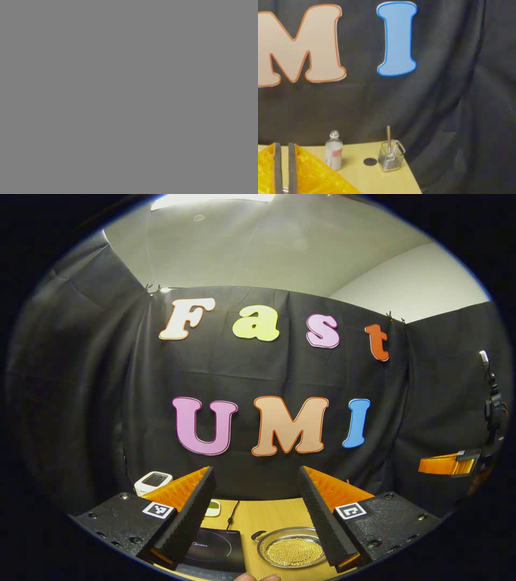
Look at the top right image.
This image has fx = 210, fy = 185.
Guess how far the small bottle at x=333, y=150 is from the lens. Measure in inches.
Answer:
26.2 in
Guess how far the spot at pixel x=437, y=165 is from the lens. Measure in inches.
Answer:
42.4 in
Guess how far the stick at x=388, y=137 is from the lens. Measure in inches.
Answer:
29.2 in
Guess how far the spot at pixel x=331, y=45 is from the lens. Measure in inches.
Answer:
26.1 in
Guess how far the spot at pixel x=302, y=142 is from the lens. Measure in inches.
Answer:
31.5 in
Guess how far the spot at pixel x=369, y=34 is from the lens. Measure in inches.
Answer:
27.2 in
